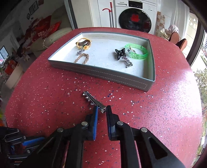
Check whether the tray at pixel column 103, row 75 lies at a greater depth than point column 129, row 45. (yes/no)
no
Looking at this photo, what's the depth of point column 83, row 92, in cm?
Somewhere near 16.3 centimeters.
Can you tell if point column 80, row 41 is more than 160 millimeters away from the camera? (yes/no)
yes
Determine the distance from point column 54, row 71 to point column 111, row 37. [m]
It comes to 0.247 meters.
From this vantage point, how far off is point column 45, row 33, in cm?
Close to 98.5 centimeters.
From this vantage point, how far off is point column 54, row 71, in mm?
Its depth is about 217 millimeters.
